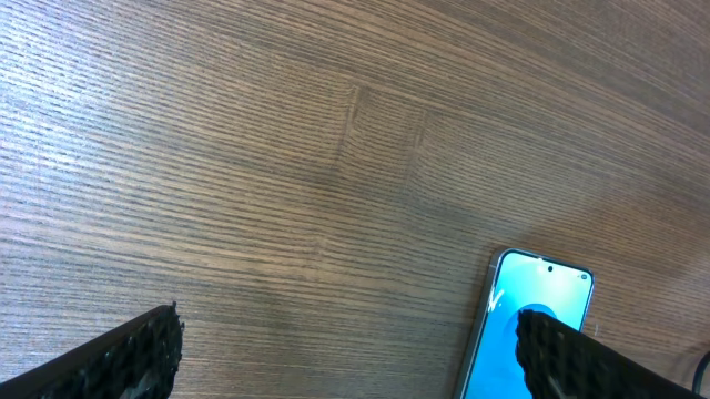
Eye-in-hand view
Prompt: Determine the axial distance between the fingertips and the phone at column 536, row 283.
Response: About 88 mm.

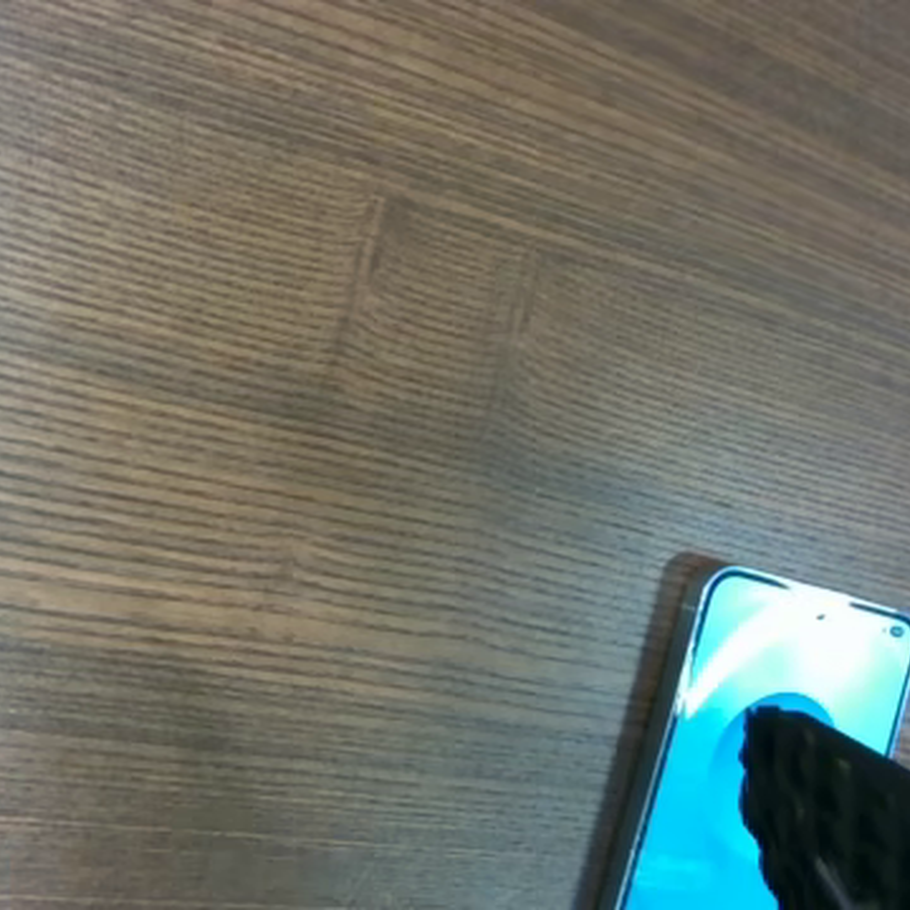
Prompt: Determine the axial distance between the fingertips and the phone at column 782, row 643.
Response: About 88 mm.

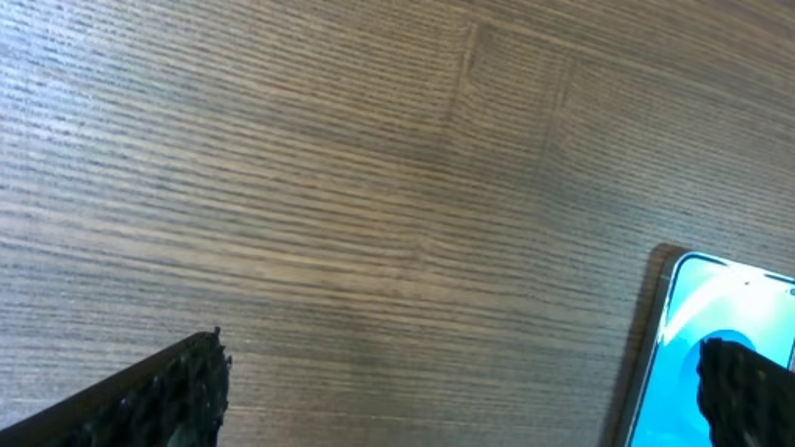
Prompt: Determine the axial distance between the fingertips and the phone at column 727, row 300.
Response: About 89 mm.

